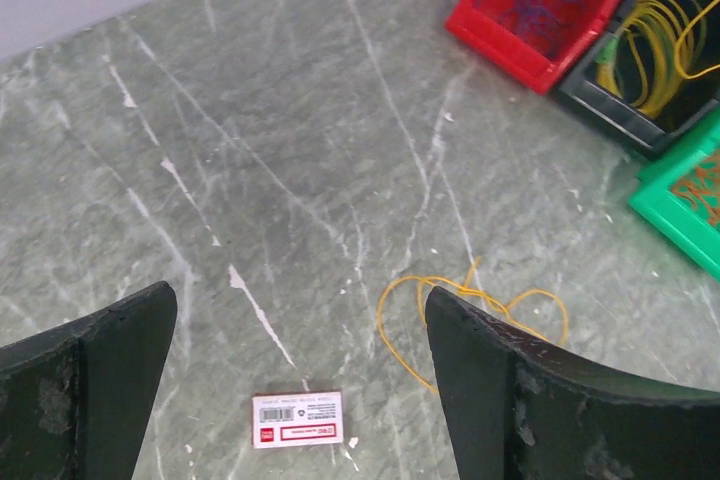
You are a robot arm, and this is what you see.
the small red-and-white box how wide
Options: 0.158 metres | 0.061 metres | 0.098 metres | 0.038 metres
0.038 metres

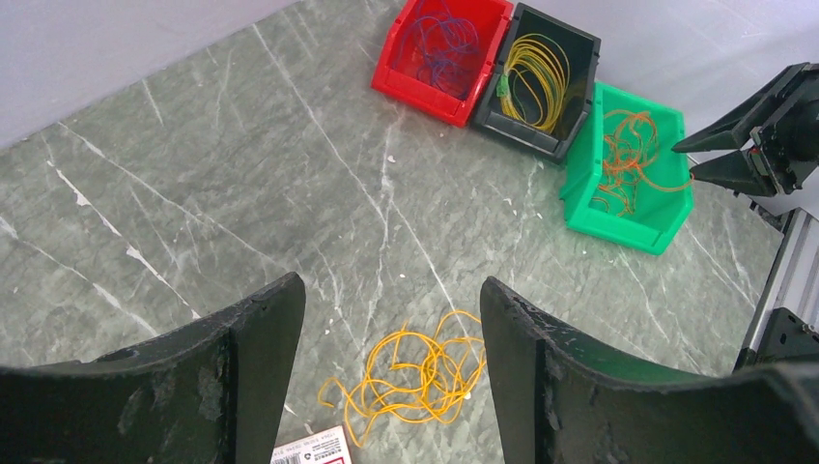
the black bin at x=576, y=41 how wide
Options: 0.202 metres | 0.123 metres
0.123 metres

